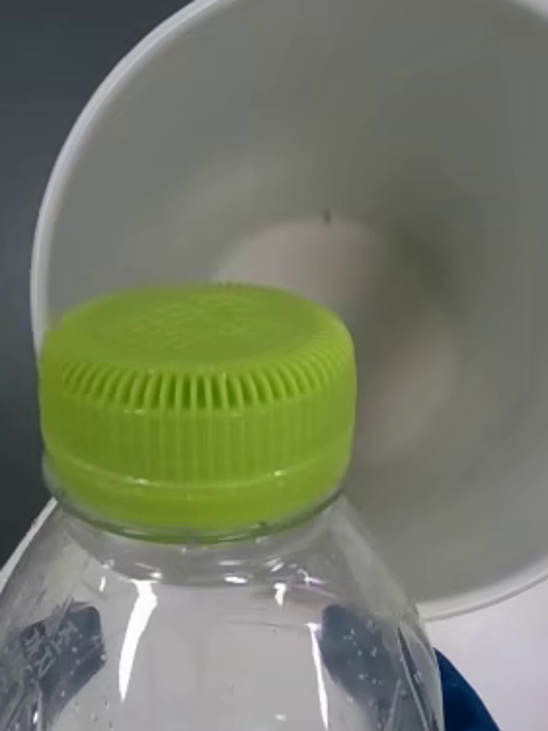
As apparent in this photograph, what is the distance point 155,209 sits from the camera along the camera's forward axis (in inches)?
12.51

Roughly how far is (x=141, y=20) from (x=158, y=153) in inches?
40.33

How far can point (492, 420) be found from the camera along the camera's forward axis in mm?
374

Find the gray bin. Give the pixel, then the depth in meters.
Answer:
(412,256), 0.463 meters

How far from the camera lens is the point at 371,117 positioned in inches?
13.38

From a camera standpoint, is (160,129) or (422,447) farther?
(422,447)

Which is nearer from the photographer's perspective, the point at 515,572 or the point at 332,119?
the point at 515,572

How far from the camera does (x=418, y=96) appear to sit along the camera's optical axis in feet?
1.032

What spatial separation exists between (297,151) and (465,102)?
3.73 inches

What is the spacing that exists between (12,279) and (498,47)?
107.9 centimetres

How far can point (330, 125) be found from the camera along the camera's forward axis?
0.351 m

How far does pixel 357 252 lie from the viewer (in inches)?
18.52

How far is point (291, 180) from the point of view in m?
0.413

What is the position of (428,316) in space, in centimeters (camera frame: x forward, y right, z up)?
(46.6, 9.1, 2.9)

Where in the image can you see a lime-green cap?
(194, 386)

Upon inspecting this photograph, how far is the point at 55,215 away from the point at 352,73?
0.442 ft

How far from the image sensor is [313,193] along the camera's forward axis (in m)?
0.439

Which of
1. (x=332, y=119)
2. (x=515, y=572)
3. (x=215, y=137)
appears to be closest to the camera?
(x=515, y=572)

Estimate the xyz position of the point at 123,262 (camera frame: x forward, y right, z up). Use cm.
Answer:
(30.5, -6.0, 4.1)
